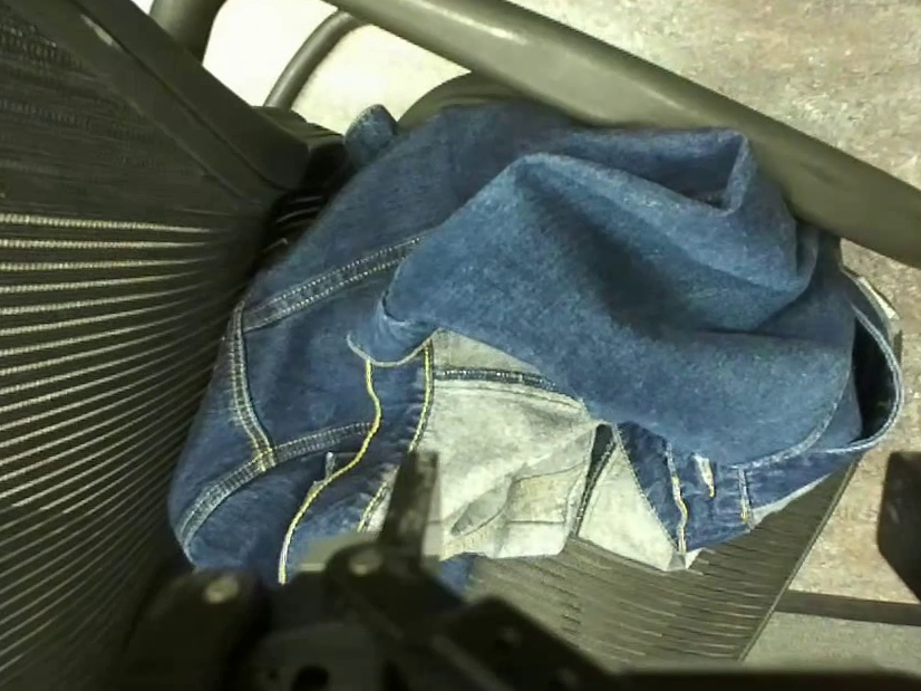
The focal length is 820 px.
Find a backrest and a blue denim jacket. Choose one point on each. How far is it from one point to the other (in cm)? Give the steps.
Backrest: pixel (27, 202), depth ≈ 30.1 cm
Blue denim jacket: pixel (556, 308), depth ≈ 30.5 cm
Offset across the image ≈ 19.9 cm
Depth offset = 30.5 - 30.1 = 0.4 cm
Distance = sqrt(offset across the image^2 + depth offset^2) = sqrt(19.9^2 + 0.4^2) = 19.9 cm
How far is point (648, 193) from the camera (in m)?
0.305
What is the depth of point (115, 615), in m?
0.534
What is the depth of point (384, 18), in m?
0.327
